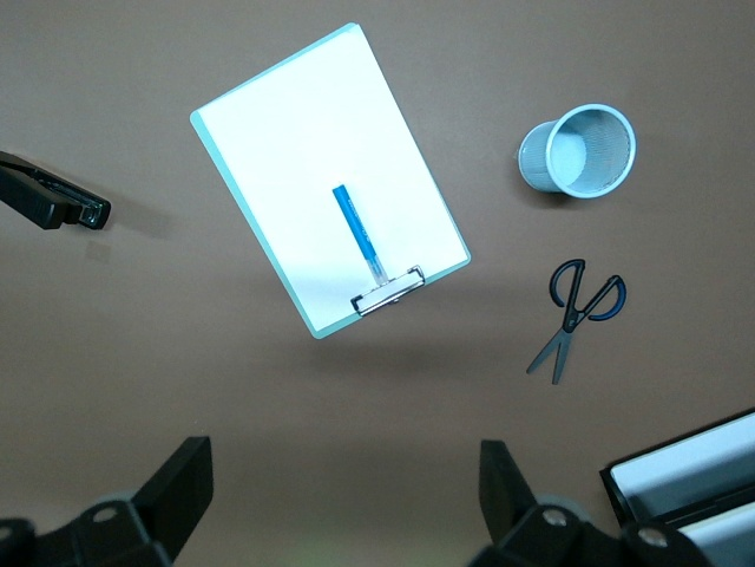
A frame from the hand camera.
- For the clipboard at (313,126), is its width over 20 inches?
- Nope
- What's the range from the camera to the clipboard at (313,126)?
- 20.9 inches
- Compute the depth of the cup in camera coordinates.
- 20.6 inches
